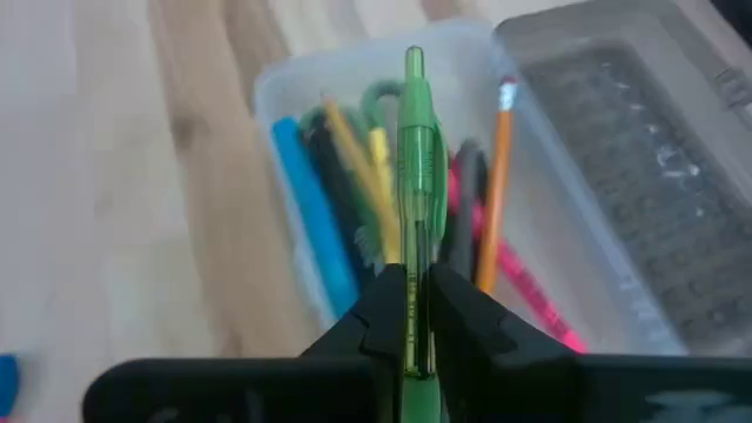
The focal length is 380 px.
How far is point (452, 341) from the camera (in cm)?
7.5
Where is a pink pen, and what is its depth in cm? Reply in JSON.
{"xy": [510, 264], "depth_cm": 18.0}
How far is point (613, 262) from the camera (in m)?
0.171
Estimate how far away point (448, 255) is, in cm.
18.3
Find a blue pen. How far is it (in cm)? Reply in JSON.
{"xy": [320, 223], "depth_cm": 18.0}
